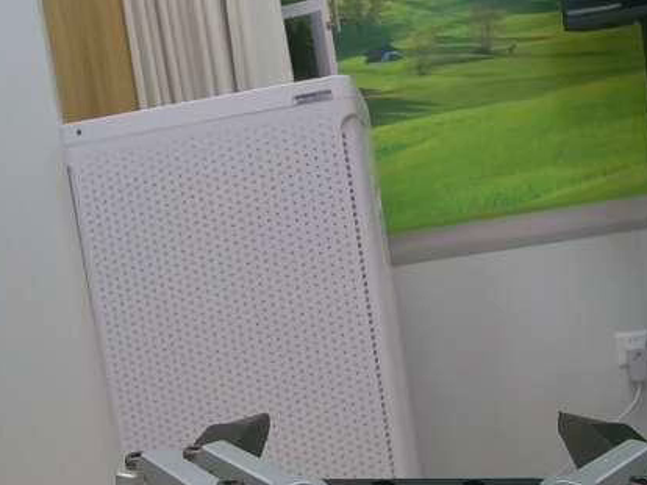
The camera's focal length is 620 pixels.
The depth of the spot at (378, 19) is 158 centimetres.
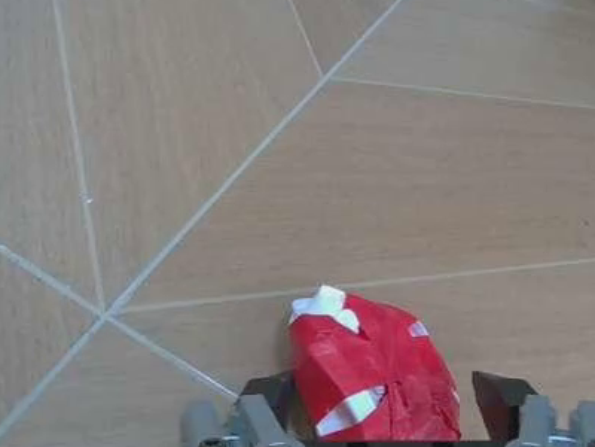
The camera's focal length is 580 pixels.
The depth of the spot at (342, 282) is 28 centimetres.
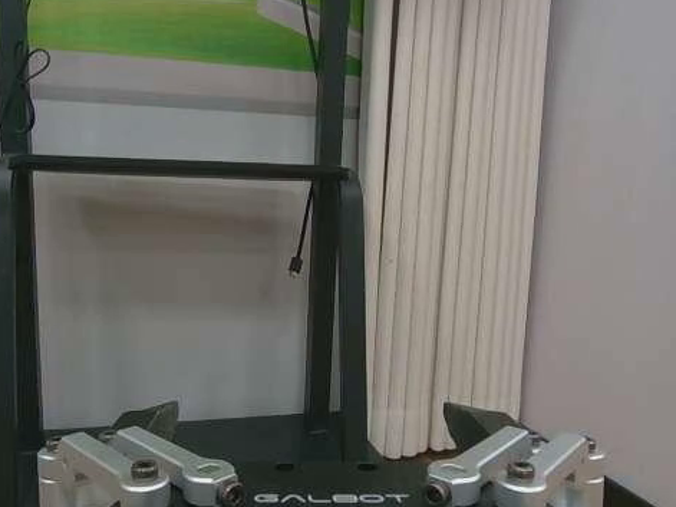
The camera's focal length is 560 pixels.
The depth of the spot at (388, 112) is 105 centimetres.
